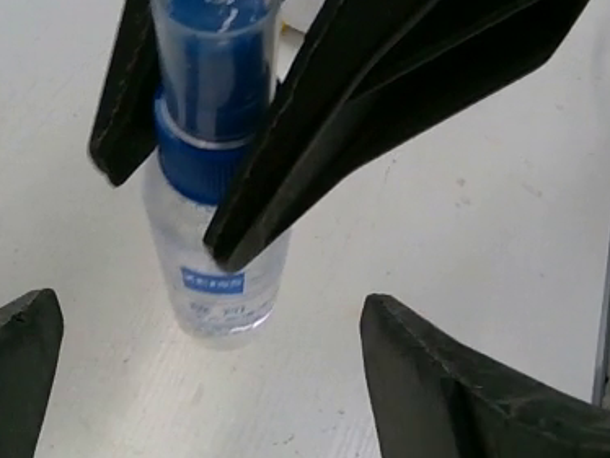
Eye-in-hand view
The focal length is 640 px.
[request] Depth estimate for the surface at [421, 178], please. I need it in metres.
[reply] 0.452 metres
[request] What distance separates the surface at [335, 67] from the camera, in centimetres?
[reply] 8.7 centimetres
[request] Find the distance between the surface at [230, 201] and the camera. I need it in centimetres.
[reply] 9.9 centimetres
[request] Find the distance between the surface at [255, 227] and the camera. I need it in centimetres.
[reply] 10.0 centimetres
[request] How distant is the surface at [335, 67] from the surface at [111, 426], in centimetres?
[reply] 28.5 centimetres
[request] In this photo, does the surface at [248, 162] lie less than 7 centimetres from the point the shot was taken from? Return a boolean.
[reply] false
